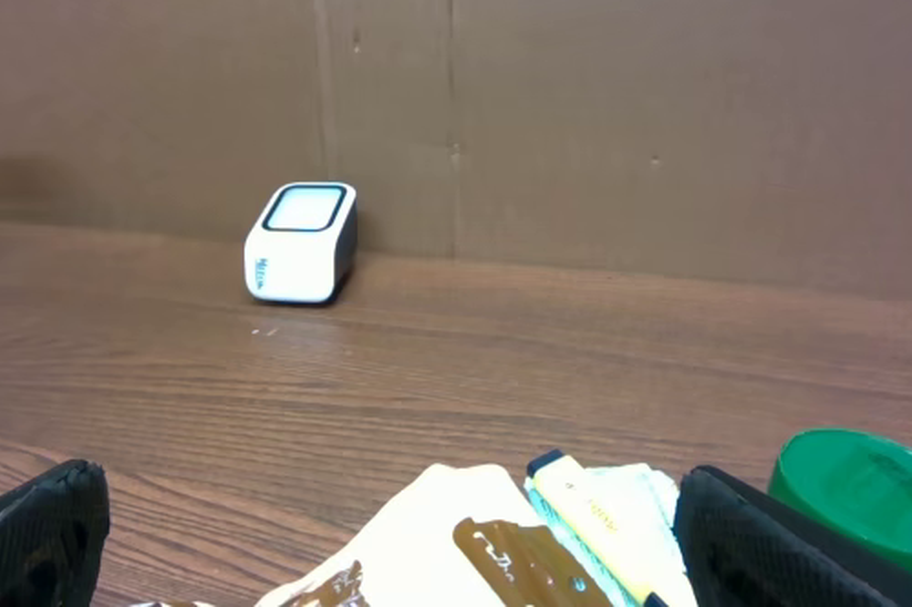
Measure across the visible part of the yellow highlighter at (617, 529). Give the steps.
Physical span ≈ 2.7 cm
Endpoints: (593, 551), (634, 514)
Span in the image = √((634 − 593)² + (551 − 514)²) = 55 px
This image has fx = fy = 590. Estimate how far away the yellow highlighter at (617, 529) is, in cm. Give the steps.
Depth = focal length × physical span ÷ span in the image = 590 × 2.7 ÷ 55 = 29.0 cm
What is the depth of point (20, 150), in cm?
83.3
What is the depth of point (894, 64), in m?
0.46
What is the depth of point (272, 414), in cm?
42.0
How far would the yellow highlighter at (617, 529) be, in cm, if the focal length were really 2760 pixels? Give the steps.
Depth = focal length × physical span ÷ span in the image = 2760 × 2.7 ÷ 55 = 135.5 cm
